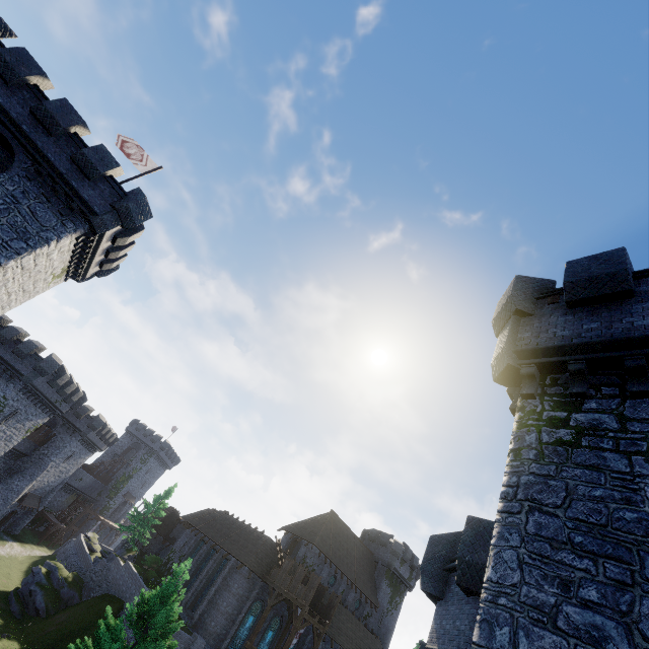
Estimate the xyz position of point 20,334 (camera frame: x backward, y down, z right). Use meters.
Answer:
(-34.28, 1.02, -32.09)

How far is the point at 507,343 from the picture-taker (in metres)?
9.00

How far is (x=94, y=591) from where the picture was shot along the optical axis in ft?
110

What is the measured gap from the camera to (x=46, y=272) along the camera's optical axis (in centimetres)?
1953

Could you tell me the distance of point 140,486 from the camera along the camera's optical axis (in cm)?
7331

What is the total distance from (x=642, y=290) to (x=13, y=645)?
43.2 m

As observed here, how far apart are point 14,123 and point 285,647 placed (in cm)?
3775

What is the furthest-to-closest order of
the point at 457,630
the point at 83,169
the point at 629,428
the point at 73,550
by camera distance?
1. the point at 73,550
2. the point at 83,169
3. the point at 457,630
4. the point at 629,428

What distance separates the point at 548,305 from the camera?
31.2 ft

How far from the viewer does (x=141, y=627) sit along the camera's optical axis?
573 inches

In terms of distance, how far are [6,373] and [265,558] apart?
31.9 m

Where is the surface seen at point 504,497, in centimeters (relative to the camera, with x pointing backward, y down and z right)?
(-659, 351, 366)

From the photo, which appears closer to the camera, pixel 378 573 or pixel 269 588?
pixel 269 588

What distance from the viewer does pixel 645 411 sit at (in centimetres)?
625

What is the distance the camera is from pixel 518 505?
6.21 meters

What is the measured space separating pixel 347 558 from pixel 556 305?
4681 centimetres

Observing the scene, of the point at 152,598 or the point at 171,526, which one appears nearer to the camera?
the point at 152,598

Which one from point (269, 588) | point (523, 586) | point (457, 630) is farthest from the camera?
point (269, 588)

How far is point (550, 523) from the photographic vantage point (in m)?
5.69

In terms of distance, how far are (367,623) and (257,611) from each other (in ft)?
68.7

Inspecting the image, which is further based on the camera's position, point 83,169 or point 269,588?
point 269,588

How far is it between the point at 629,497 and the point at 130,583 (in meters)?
41.9

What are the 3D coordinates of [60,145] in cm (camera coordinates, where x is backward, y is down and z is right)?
(-1675, -924, -1364)
